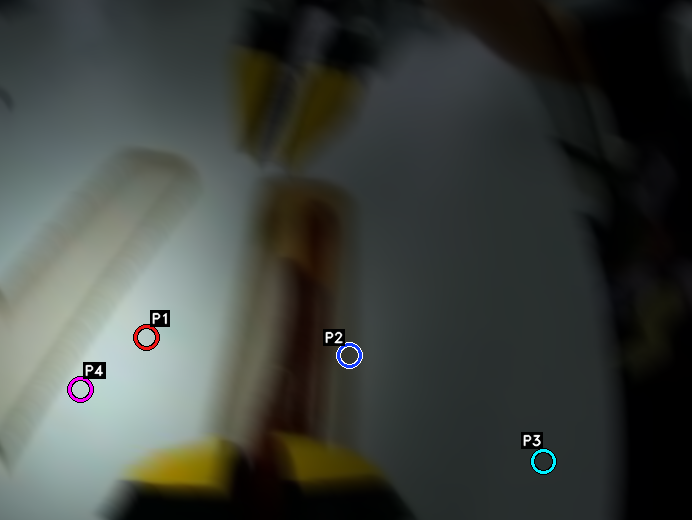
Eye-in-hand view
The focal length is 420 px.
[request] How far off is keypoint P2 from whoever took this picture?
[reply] 19.0 cm
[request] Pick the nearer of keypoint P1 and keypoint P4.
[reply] keypoint P4
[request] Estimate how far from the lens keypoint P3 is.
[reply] 16.8 cm
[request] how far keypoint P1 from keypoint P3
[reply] 19.8 cm
